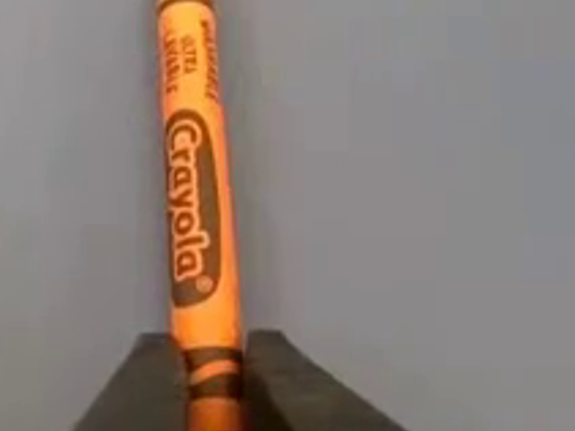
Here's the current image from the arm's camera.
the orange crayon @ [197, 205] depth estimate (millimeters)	112
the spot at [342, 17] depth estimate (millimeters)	142
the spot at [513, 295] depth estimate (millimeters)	121
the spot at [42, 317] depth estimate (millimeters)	111
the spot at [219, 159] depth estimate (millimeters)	116
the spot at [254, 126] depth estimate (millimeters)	130
